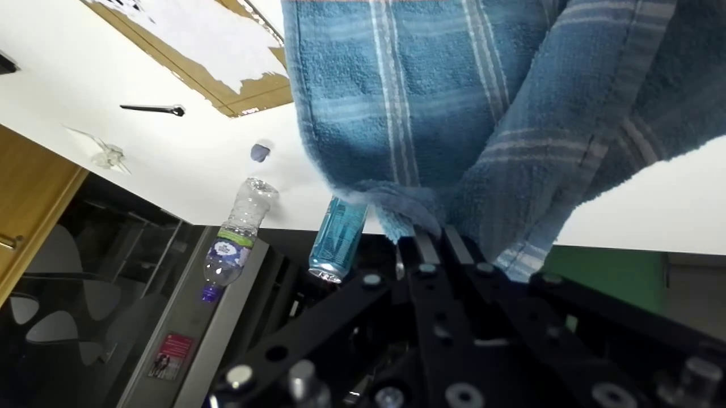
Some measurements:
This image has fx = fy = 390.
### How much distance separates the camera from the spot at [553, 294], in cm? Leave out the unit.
11.2

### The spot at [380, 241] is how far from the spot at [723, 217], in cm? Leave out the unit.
76.9

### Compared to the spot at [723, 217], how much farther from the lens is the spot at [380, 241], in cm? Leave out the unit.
68.3

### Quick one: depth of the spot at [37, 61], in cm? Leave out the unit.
60.5

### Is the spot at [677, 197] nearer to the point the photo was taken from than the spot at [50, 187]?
yes

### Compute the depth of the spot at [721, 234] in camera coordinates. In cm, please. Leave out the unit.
46.2

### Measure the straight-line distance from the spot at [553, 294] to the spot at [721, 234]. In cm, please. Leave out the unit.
51.5

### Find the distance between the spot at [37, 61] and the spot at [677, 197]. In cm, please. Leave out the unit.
89.5

